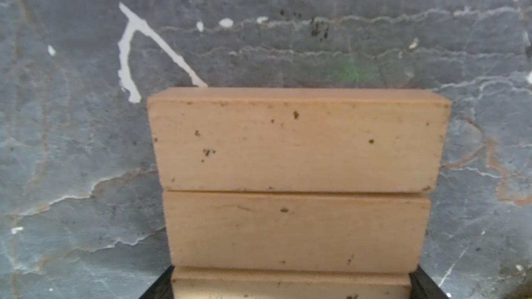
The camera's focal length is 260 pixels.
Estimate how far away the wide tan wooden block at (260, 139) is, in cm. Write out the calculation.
Actual size ≈ 7.4 cm
Edge pixels: (153, 139), (443, 141)
Size in the image = √((443 - 153)² + (141 - 139)²) = 290 px
Distance from the camera = focal length × actual size / size in the image = 260 × 7.4 / 290 = 6.6 cm
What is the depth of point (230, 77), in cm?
7.6
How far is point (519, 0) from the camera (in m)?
0.070
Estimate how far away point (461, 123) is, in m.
0.080
